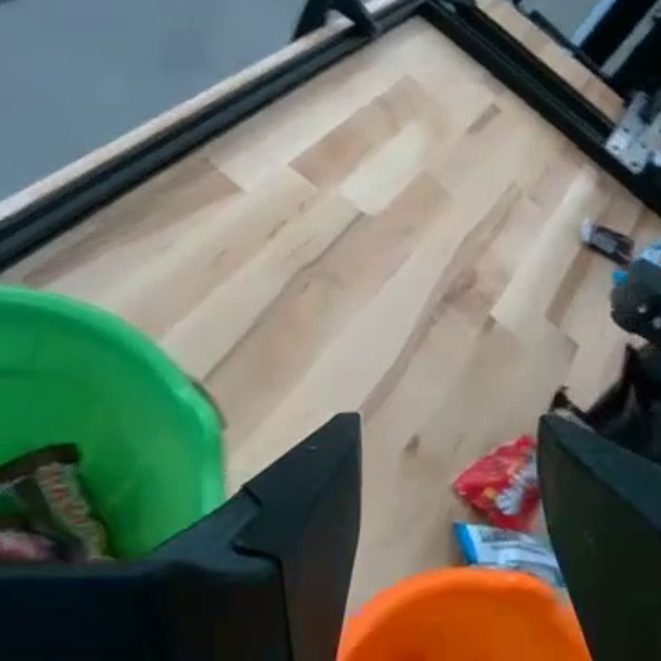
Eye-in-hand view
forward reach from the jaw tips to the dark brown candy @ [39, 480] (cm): 15.5
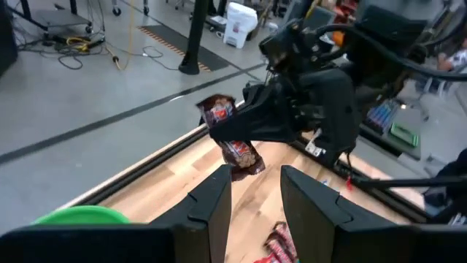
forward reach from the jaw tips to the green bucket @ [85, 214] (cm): 19.0
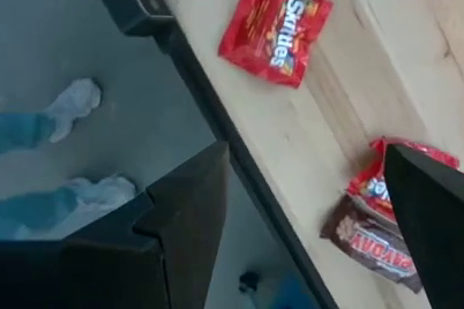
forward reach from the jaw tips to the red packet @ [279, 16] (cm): 19.8
